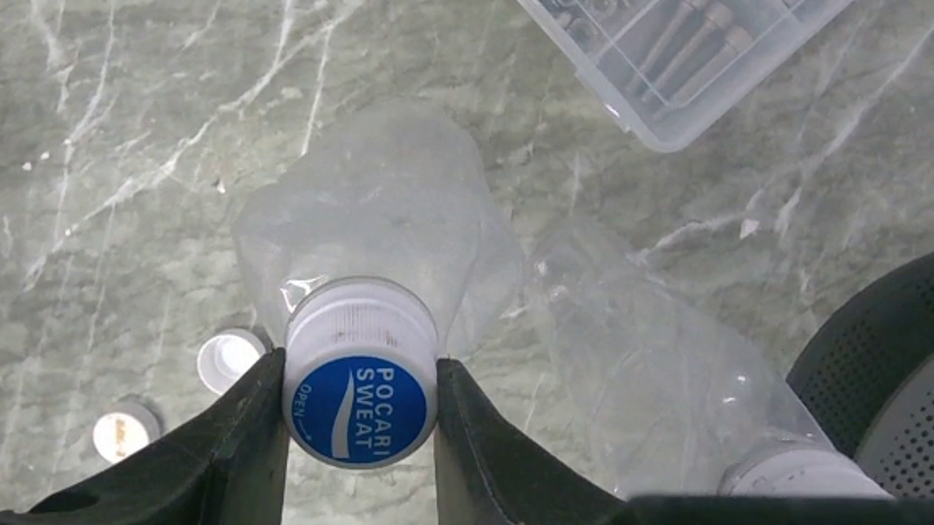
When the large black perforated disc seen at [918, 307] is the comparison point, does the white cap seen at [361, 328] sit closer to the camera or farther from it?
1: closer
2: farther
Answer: 1: closer
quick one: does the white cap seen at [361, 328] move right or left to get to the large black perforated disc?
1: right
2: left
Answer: 1: right
